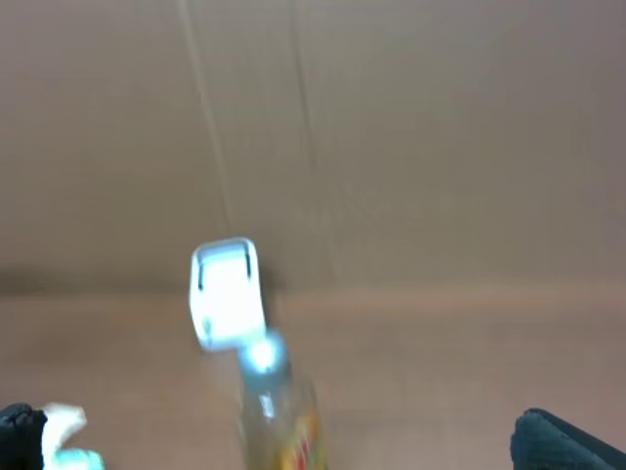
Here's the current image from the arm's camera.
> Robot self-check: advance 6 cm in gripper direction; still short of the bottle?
yep
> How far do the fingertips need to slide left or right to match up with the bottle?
left 0.7 cm
